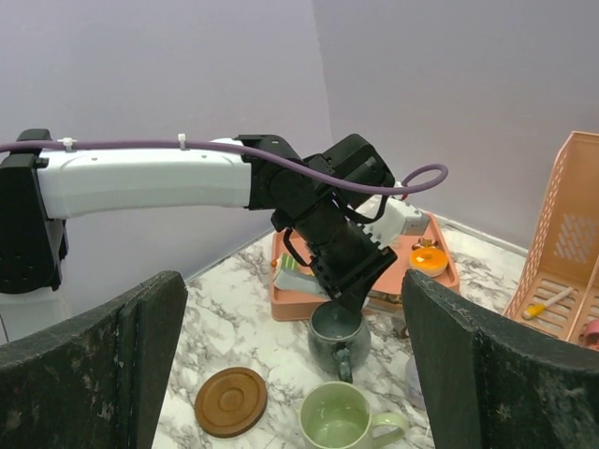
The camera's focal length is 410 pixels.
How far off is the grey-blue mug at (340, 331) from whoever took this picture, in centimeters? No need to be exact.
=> 60 cm
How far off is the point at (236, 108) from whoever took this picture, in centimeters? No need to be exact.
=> 85 cm
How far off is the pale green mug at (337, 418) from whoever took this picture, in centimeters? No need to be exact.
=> 53 cm
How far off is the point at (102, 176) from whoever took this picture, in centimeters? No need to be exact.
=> 34 cm
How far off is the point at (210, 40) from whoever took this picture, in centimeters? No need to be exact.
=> 76 cm
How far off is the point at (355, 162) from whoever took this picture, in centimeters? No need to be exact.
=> 43 cm
